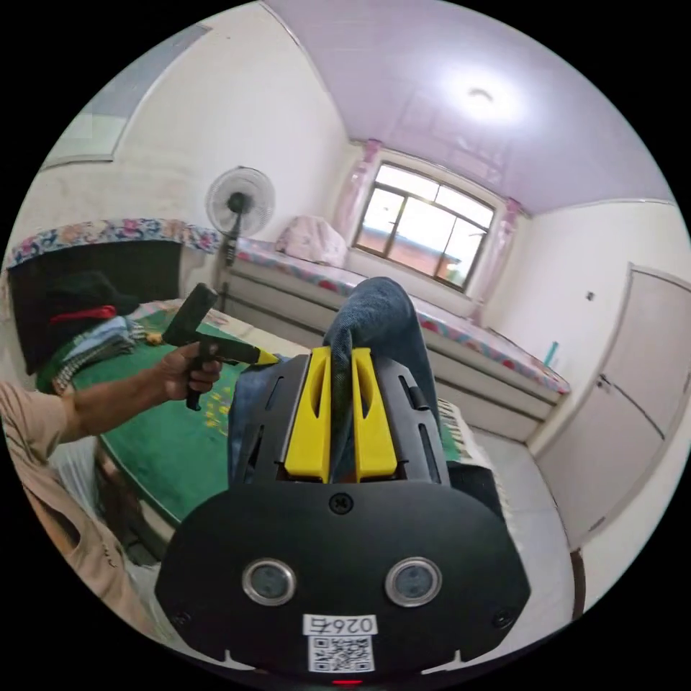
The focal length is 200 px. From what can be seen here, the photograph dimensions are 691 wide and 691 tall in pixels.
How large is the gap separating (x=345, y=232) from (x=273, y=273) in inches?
78.64

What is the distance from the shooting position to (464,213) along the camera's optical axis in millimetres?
2706

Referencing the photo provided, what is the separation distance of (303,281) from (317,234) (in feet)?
4.153

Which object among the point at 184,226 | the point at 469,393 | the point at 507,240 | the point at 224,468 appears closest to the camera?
the point at 224,468

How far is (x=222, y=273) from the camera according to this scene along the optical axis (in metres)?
1.803

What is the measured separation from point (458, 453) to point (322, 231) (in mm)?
2850

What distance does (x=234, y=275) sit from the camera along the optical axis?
1.747 metres

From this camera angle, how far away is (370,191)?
2.892 metres

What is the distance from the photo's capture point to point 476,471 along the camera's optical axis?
589 millimetres

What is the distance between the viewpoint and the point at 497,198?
90.83 inches

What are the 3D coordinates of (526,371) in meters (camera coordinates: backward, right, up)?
(-1.457, 1.724, -0.187)

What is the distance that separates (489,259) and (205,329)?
4.040 m

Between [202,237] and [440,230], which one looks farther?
[440,230]

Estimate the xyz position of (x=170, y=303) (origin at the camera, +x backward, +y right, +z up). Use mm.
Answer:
(-1092, -1255, 342)

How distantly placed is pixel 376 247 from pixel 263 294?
94.27 inches

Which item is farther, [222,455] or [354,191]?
[354,191]

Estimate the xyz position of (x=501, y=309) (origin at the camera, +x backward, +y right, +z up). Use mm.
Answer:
(-2823, 2679, 713)

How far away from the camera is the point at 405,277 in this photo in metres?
3.164

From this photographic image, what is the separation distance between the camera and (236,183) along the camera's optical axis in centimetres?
101.4

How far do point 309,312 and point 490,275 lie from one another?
3192 millimetres

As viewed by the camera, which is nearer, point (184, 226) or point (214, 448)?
point (214, 448)

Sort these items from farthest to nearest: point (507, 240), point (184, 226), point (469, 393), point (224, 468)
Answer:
point (507, 240)
point (469, 393)
point (184, 226)
point (224, 468)

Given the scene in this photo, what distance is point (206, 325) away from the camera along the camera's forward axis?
1.059m
